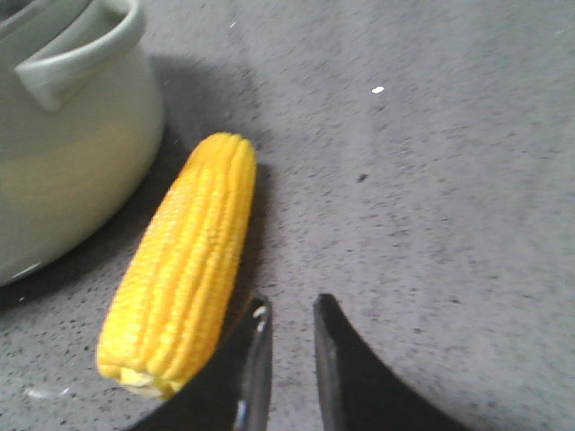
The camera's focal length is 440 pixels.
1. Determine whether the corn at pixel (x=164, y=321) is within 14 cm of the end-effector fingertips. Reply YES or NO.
YES
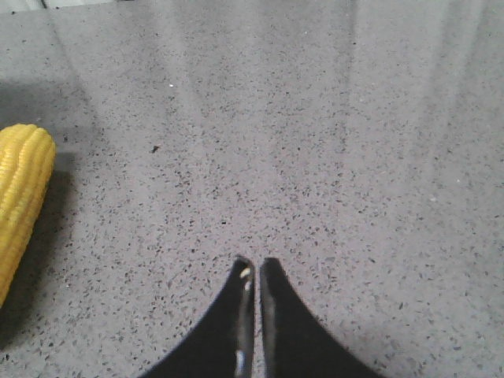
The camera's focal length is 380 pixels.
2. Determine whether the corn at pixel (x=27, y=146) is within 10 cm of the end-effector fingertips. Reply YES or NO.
NO
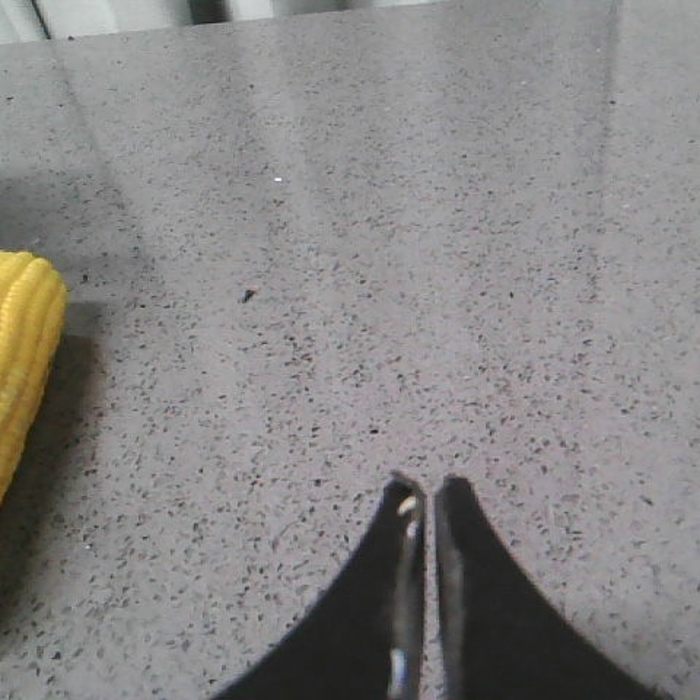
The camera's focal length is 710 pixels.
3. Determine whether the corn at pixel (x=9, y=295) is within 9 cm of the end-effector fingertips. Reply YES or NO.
NO
